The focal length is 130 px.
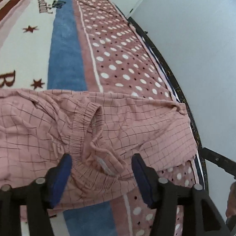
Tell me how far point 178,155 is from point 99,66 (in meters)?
0.290

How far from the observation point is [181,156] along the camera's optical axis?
0.283m

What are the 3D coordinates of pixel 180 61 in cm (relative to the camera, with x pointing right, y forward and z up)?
(89.1, 149.8, 78.9)

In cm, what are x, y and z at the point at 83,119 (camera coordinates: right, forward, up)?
(-4.8, 17.4, -0.2)

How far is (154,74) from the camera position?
1.306 feet

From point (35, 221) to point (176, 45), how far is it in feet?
6.607

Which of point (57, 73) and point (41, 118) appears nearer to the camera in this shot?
point (41, 118)

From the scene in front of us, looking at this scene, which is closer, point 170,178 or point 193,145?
point 170,178

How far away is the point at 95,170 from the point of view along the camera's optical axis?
0.539ft

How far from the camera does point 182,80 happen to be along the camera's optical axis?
1530 mm

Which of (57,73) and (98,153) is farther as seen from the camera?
(57,73)

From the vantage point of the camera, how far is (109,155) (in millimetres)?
172

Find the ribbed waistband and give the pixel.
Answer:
(86, 124)

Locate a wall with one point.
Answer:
(206, 45)

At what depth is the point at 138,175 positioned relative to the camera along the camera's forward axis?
0.302 feet

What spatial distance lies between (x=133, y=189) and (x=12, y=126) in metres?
0.220

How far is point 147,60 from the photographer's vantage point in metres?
0.421

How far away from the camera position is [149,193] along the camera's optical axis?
67 mm

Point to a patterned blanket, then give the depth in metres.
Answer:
(115, 51), 0.350 metres

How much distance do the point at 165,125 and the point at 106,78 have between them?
173 mm
